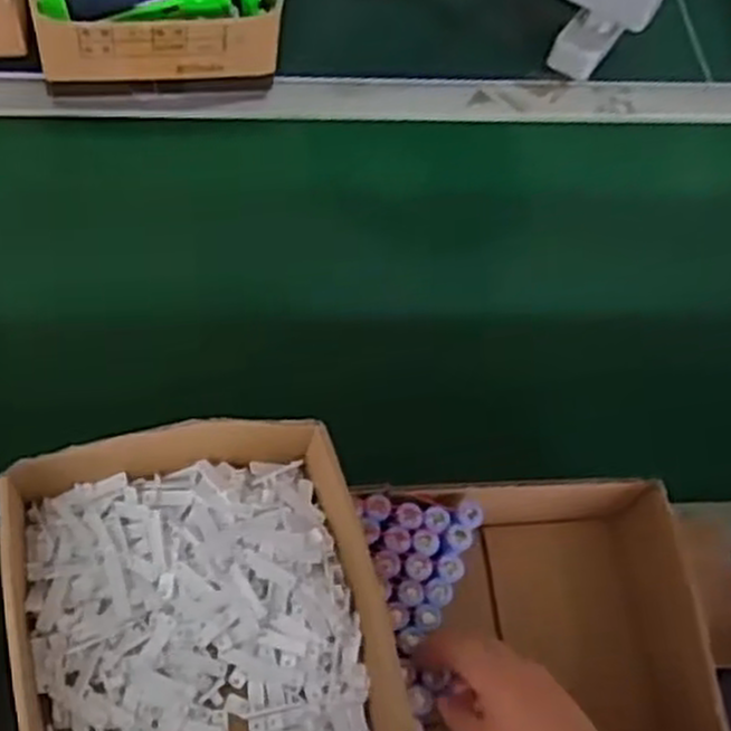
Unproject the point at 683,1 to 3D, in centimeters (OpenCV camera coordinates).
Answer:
(31.0, -35.5, 100.9)

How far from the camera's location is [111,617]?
49.0cm

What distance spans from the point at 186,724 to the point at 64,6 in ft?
1.997

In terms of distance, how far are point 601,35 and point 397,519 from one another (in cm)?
58.0

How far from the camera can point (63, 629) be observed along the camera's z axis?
1.589 ft

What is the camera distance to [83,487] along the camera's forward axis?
524mm

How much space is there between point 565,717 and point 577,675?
143mm

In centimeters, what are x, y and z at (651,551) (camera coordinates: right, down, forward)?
(18.9, 12.9, 61.8)

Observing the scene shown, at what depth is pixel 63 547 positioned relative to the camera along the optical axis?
0.506m

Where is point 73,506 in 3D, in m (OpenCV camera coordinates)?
(-0.180, 0.087, 0.523)

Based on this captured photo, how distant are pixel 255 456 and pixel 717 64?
70.5cm

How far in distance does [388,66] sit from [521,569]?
60.1 centimetres

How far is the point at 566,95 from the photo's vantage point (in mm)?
932

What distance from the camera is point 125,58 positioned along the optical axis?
792mm

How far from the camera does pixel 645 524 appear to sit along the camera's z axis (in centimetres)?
62.2

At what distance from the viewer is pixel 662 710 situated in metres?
0.600

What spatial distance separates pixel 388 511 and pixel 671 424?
86.0 cm

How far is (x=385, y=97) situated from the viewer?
0.905m
